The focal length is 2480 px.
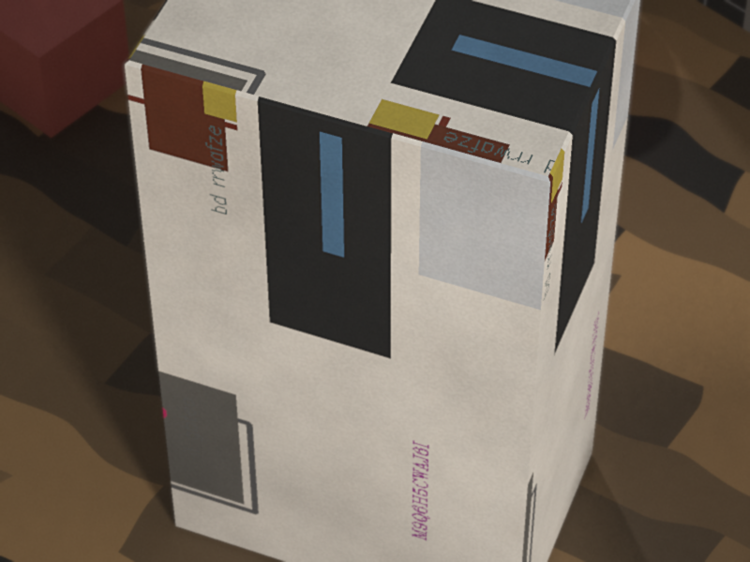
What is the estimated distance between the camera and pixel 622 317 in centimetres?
70.6

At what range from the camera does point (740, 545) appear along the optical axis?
654 mm

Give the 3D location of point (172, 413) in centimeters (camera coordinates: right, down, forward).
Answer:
(-5.1, 3.3, 61.9)

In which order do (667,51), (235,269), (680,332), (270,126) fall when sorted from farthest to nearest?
1. (667,51)
2. (680,332)
3. (235,269)
4. (270,126)

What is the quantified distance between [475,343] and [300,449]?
7.5 centimetres

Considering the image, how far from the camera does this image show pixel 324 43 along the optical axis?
531 mm

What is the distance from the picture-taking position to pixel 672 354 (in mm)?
697

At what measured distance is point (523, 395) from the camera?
0.560 m

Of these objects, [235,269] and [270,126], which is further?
[235,269]

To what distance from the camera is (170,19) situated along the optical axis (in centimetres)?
53.6

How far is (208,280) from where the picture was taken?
1.880 feet

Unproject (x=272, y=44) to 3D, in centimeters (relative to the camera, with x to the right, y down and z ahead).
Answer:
(-2.2, -5.1, 53.1)

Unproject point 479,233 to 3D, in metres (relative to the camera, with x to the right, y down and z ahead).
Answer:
(0.022, -0.010, 0.525)

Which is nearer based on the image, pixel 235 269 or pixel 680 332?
pixel 235 269

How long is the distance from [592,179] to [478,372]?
0.166 ft

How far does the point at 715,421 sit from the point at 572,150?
0.183m

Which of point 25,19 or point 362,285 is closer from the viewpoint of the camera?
point 362,285

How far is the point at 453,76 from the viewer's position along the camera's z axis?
0.524 meters

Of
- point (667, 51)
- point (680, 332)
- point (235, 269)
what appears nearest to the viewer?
point (235, 269)

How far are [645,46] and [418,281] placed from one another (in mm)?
256

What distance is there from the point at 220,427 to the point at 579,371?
0.296 ft

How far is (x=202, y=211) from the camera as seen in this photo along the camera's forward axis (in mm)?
555
